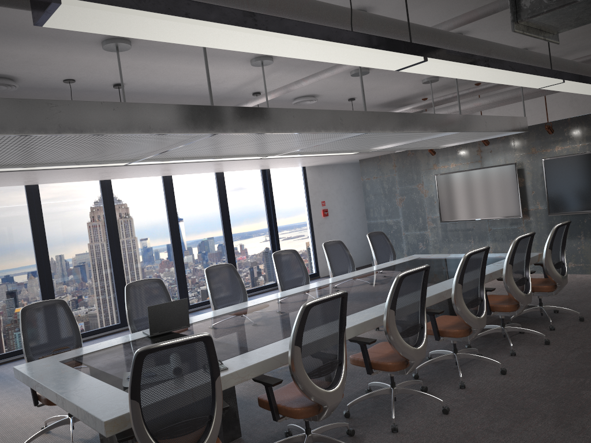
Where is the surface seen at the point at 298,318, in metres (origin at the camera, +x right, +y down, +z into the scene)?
(0.02, 0.59, 3.10)

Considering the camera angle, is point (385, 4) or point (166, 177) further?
point (166, 177)

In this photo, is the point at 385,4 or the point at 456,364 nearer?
the point at 385,4

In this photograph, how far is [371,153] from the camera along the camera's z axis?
10274 millimetres

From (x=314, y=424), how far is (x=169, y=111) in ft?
8.57

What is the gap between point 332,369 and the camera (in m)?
3.33

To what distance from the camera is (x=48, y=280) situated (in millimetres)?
7928

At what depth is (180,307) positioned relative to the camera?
4.60 meters

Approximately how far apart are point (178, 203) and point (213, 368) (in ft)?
23.4

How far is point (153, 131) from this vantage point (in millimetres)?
3196

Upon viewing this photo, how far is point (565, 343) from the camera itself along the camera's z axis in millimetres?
5147

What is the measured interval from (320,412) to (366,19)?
253 centimetres

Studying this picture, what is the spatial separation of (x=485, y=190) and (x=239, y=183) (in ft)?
15.5

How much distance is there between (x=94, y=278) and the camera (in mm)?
8412

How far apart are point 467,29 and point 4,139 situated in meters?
4.61

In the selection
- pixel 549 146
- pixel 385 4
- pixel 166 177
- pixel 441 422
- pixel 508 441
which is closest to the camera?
pixel 508 441

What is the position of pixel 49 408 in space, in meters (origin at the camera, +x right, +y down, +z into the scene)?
(-2.52, 1.91, 5.24)

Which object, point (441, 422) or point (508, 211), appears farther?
point (508, 211)

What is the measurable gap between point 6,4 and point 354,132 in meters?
2.82

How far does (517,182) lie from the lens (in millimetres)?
8791

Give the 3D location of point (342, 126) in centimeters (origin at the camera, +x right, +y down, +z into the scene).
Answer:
(40, -81, 436)

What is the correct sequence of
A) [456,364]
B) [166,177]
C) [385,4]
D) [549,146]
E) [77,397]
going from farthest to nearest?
[166,177]
[549,146]
[456,364]
[385,4]
[77,397]

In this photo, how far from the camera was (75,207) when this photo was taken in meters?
8.28
